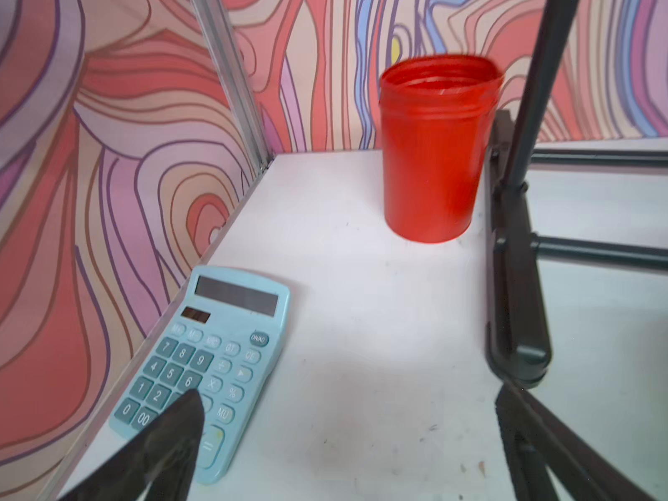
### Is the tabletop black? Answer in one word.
No

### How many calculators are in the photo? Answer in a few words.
Just one

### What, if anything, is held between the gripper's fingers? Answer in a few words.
Nothing

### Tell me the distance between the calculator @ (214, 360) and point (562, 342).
~287 millimeters

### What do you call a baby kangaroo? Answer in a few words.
A joey

